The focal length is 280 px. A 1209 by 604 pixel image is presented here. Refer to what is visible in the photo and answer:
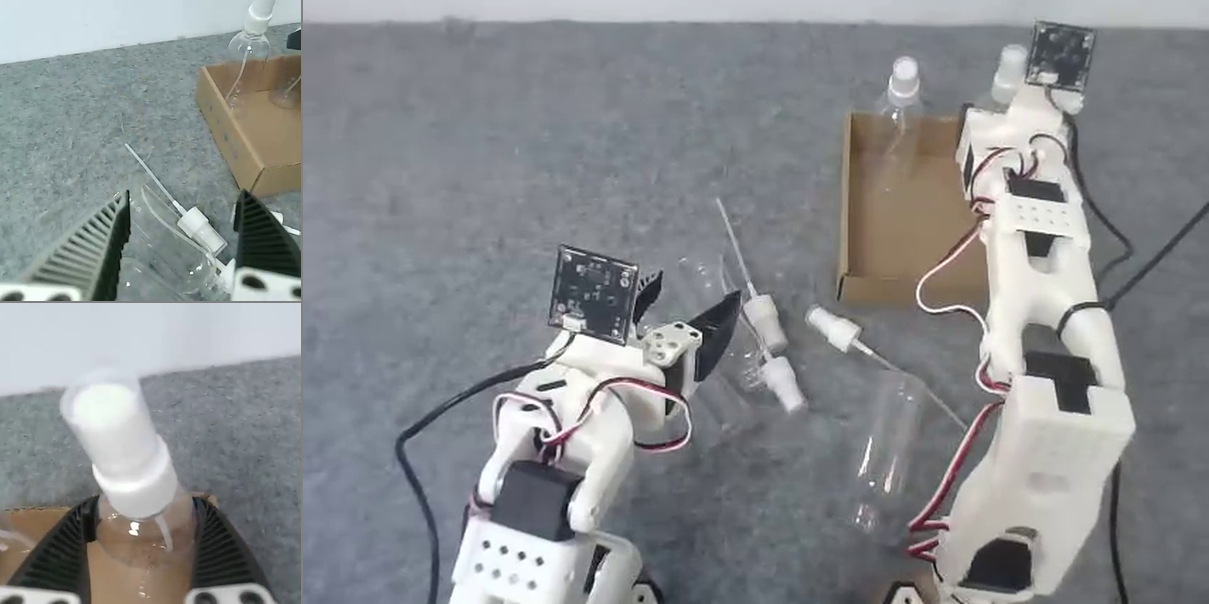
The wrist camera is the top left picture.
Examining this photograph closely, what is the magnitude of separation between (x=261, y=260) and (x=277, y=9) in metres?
0.561

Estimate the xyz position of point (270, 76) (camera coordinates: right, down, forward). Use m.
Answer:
(0.168, -0.104, 0.391)

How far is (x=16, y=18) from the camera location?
41.7 cm

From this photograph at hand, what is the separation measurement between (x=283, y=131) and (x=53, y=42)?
0.367 meters

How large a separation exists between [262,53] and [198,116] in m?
0.107

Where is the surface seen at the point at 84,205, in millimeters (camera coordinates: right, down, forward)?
(-69, 57, 296)

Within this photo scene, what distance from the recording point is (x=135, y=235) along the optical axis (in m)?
0.275

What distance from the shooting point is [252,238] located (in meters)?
0.095

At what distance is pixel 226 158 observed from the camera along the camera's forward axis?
0.324 m

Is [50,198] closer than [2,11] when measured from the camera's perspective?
Yes

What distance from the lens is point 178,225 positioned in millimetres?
272

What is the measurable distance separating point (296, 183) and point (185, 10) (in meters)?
0.335

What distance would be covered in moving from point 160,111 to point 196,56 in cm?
13.6

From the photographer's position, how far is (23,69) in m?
0.433

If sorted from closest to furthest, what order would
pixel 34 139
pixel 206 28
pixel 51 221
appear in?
pixel 51 221 → pixel 34 139 → pixel 206 28

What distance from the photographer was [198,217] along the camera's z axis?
264 mm

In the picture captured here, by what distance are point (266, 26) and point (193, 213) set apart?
8.15 inches

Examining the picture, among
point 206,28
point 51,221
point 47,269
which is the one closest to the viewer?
point 47,269

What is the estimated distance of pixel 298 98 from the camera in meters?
0.398

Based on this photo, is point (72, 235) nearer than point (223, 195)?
Yes

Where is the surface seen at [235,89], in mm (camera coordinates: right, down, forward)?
(114, -82, 378)

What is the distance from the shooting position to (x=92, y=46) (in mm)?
474

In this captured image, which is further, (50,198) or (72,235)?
(50,198)
